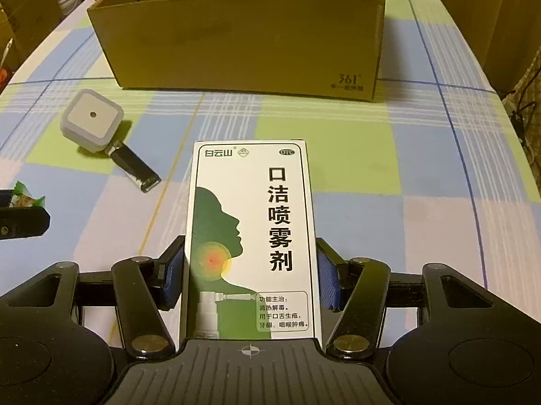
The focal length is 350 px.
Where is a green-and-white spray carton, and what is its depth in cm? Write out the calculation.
Position in the image: (251, 235)
Edges: (184, 243), (315, 241)
Span in pixels = √((315 − 184)² + (243 − 241)²) = 131 px
True span ≈ 4.9 cm
Distance = focal length × true span ÷ span in pixels = 350 × 4.9 ÷ 131 = 13.1 cm
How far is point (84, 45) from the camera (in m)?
0.556
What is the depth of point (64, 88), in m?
0.475
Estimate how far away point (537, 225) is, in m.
0.243
